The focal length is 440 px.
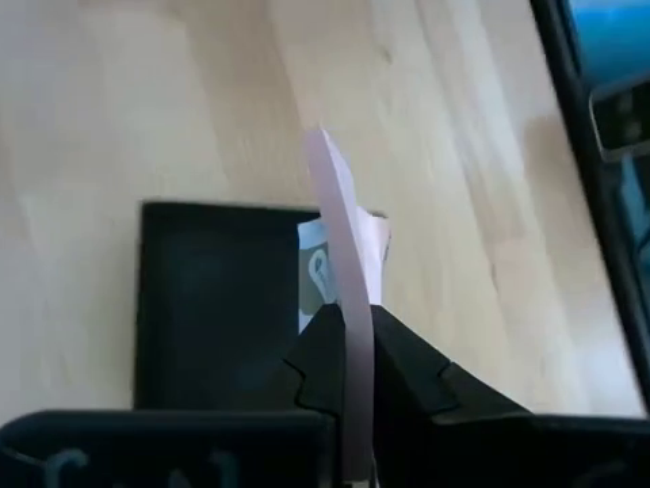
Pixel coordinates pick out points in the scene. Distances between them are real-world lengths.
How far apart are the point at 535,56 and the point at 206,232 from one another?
250 mm

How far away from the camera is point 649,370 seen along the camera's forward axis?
1.026ft

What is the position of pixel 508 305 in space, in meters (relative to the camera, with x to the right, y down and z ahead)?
(0.115, 0.039, 0.278)

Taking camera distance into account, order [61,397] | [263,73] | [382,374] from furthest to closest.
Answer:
[263,73], [61,397], [382,374]

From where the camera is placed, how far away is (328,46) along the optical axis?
9.96 inches

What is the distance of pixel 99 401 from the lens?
19.9 centimetres

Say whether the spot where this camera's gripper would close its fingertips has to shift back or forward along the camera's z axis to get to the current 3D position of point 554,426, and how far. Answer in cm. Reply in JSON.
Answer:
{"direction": "back", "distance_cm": 7.4}

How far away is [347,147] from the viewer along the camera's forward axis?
25.1 centimetres

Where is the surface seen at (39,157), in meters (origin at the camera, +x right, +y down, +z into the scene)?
(-0.134, -0.040, 0.200)

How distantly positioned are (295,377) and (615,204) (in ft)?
1.078

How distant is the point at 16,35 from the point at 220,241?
0.136 m

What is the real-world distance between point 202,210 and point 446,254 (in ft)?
0.473

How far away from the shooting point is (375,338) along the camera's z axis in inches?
3.34

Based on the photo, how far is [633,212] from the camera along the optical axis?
1.038 ft

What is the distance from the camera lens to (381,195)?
25.6 cm

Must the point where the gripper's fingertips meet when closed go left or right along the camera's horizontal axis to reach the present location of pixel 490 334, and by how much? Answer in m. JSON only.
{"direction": "right", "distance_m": 0.095}

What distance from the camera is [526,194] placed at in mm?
289

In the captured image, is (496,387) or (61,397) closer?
(61,397)

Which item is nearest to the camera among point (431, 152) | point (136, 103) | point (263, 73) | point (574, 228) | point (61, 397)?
point (61, 397)

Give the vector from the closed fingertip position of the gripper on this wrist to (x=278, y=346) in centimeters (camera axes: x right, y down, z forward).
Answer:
(-3.1, 3.2, 11.4)

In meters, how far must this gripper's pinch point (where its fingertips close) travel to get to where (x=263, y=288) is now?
0.121

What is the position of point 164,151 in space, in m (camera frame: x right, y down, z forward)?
(-0.081, -0.047, 0.219)

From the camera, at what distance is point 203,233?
219mm

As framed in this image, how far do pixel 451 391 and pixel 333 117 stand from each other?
0.209m

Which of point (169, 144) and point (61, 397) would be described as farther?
point (169, 144)

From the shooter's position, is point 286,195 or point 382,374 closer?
point 382,374

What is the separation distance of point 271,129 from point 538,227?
0.604ft
